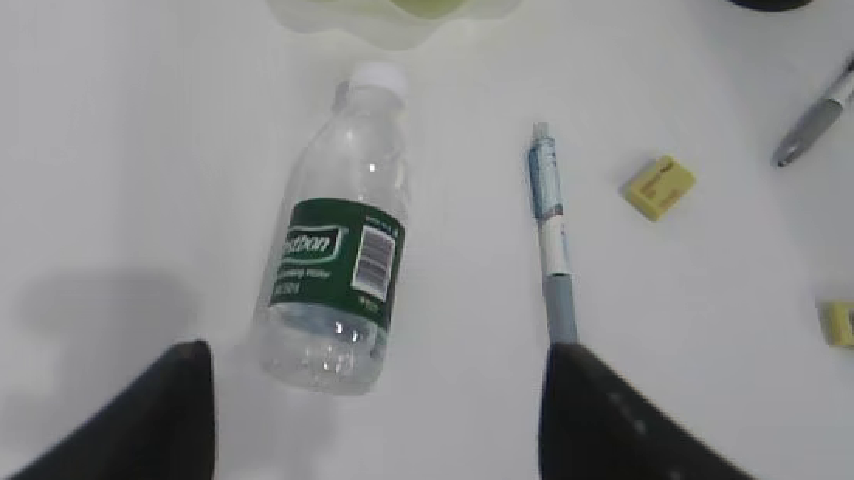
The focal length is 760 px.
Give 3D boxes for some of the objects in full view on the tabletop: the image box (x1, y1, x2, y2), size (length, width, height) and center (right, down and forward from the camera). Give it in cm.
clear plastic water bottle: [254, 62, 409, 395], [17.0, 6.1, 5.5], [-4.0, -1.2, 38.2] cm

